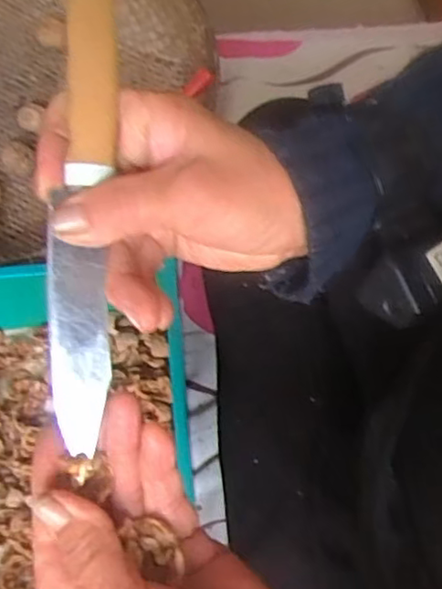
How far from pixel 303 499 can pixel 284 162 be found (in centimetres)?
25.1

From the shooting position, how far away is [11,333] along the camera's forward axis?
1.776 ft

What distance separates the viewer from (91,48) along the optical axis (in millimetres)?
246

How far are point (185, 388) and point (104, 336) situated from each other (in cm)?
27.6

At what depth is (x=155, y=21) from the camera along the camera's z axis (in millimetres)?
671

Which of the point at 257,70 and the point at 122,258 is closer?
the point at 122,258

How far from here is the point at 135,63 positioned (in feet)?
2.23

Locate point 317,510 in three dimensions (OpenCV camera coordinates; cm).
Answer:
(6.3, 14.0, 41.9)

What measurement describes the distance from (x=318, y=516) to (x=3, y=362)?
28.2 cm

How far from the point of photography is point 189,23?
2.042ft

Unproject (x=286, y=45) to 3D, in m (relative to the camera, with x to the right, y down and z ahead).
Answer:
(0.074, -0.283, 0.714)

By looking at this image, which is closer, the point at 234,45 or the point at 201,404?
the point at 201,404

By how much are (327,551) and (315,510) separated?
0.03 metres

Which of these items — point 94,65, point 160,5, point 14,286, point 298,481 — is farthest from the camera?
point 160,5

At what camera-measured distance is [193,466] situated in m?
0.51

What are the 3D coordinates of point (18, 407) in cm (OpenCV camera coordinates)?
(-16.0, 8.9, 51.6)

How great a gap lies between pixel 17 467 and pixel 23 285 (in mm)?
139

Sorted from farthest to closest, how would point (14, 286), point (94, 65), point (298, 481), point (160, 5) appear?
point (160, 5)
point (14, 286)
point (298, 481)
point (94, 65)

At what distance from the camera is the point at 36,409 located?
0.52 meters

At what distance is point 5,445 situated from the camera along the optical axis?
0.50 metres

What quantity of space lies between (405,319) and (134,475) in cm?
13.1

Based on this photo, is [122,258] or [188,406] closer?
[122,258]

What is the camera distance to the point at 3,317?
527mm
